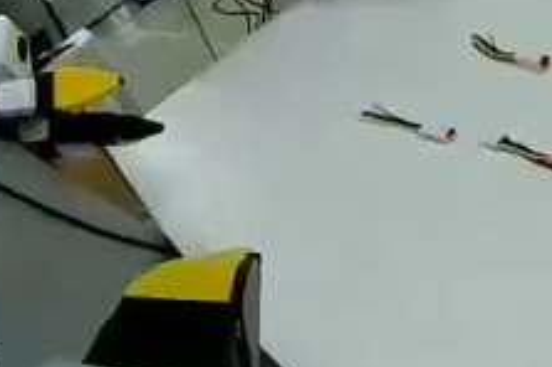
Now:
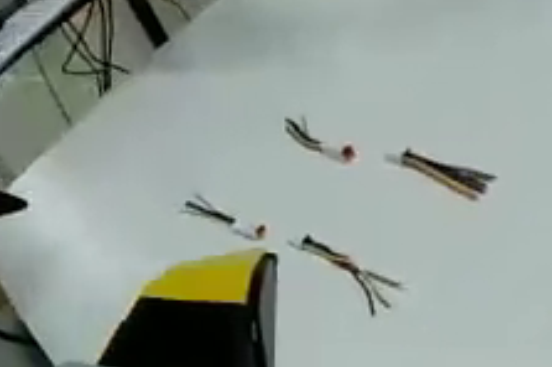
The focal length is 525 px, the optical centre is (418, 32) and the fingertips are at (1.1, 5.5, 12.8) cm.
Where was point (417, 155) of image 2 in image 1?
out of view
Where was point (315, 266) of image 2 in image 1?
[513, 165]
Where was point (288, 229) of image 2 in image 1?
[482, 131]
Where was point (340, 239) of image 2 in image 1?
[540, 139]
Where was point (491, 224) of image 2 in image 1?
out of view
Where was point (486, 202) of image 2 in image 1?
out of view
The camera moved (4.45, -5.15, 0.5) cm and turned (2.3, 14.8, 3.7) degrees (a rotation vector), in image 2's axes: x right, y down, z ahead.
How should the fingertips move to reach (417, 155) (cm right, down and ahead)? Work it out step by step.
In image 1: out of view, so can't triangulate
Estimated depth ≈ 33.5 cm
Right of the camera ≈ 0.0 cm
Down from the camera ≈ 8.1 cm
From the fingertips = (right, down, depth) − fingertips = (0.0, 8.1, 33.5) − (1.1, 5.5, 12.8) = (-1.1, 2.6, 20.7) cm
If I closed now, would that point be between the fingertips? no
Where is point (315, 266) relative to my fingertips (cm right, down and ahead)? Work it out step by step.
In image 1: (513, 165)
Lens distortion: too large to triangulate
Estimated depth ≈ 28.3 cm
Right of the camera ≈ -6.0 cm
Down from the camera ≈ 13.8 cm
From the fingertips = (right, down, depth) − fingertips = (-6.0, 13.8, 28.3) − (1.1, 5.5, 12.8) = (-7.1, 8.3, 15.5) cm
If I closed now, would that point be between the fingertips? no
